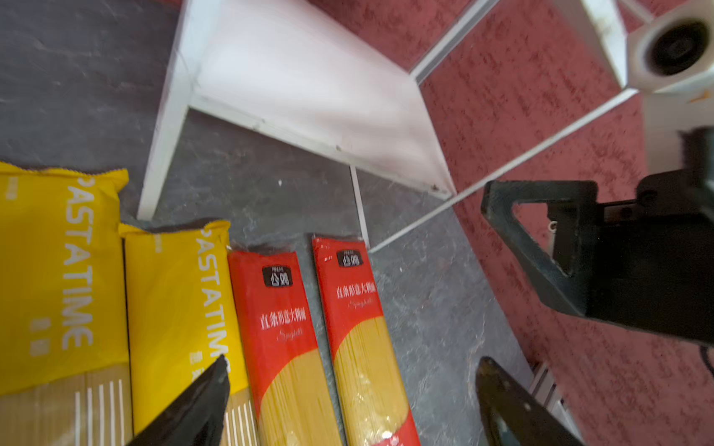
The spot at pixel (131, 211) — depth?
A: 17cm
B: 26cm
B
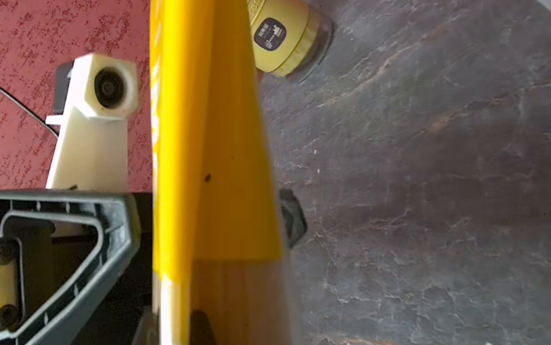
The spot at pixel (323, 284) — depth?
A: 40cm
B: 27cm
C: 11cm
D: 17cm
A
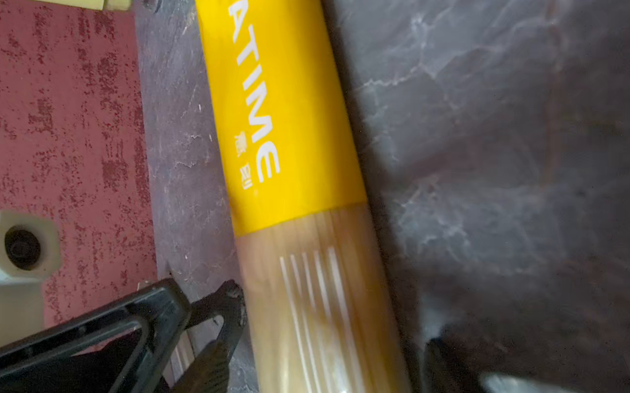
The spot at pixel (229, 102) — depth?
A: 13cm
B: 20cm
A
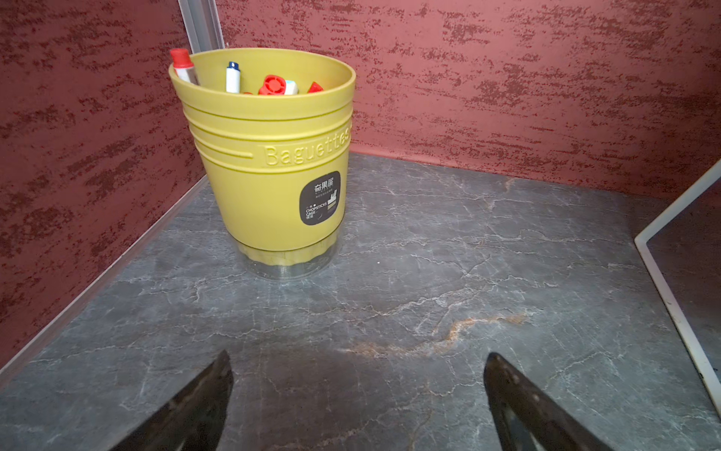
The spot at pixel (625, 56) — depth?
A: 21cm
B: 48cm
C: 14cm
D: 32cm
D
